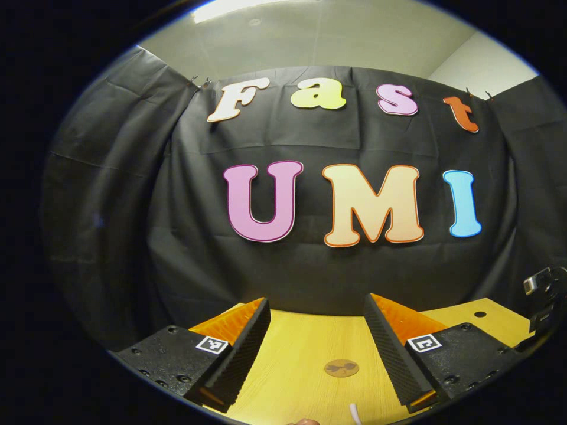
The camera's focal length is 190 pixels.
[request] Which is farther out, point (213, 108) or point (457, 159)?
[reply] point (213, 108)
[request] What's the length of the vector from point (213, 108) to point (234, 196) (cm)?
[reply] ~51.4 centimetres
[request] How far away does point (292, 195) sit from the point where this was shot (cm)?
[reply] ~60.4 centimetres
